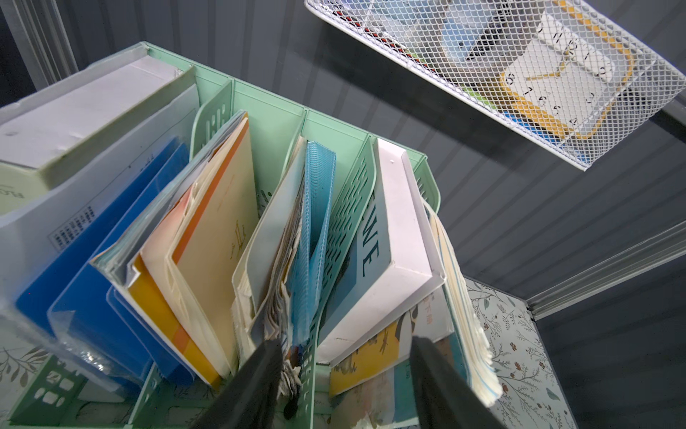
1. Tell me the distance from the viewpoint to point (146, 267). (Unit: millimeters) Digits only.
138
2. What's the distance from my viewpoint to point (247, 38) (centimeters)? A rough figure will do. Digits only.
39
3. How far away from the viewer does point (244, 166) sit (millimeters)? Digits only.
247
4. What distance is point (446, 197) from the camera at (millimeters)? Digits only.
514
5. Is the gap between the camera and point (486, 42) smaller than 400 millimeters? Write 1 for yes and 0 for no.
1
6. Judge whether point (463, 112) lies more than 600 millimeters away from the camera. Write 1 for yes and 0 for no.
0
